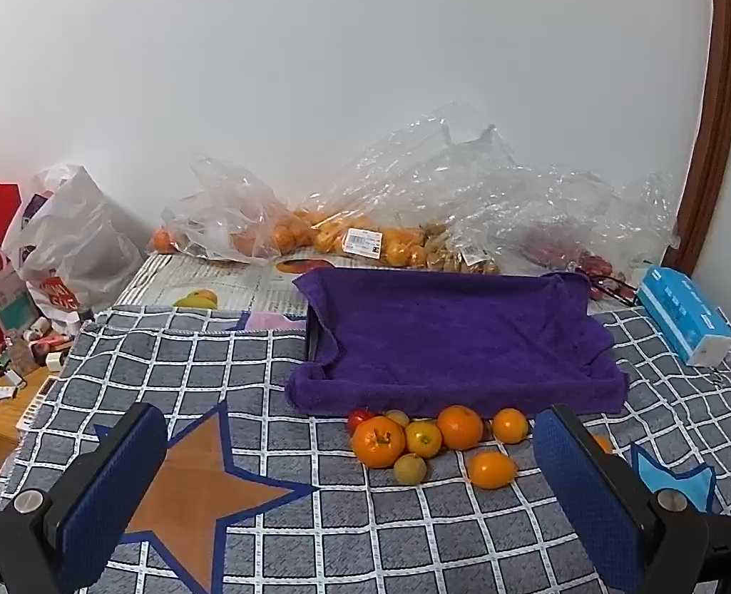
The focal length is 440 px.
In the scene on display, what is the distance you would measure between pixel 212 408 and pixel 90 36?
62.6 cm

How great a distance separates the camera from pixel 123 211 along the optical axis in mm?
687

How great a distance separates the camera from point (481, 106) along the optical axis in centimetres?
61.5

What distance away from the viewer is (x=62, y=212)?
51.3 centimetres

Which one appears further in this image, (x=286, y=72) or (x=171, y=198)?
(x=171, y=198)

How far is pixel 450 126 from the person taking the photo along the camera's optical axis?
2.072 feet

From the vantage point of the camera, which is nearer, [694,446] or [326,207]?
[694,446]

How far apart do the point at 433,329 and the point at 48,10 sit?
808 mm

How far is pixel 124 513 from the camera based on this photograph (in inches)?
3.05

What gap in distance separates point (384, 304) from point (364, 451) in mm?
233

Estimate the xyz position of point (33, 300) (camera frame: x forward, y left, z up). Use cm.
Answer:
(66.2, 63.2, -1.3)

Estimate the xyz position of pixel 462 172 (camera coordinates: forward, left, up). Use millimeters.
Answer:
(622, -145, 183)

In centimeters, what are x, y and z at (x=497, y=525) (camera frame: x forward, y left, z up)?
(29.3, -10.2, -17.5)

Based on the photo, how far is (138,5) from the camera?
502 mm

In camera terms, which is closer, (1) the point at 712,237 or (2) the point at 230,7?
(2) the point at 230,7

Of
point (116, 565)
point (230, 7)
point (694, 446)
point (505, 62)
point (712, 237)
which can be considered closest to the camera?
point (116, 565)

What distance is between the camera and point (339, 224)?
0.638 meters

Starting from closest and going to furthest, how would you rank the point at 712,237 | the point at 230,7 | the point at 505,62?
the point at 230,7
the point at 505,62
the point at 712,237

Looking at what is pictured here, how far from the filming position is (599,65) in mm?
571

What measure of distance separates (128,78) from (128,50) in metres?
0.048

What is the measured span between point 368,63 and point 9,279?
727 mm

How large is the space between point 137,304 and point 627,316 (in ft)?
2.134

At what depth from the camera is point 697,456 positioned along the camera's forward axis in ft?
1.063
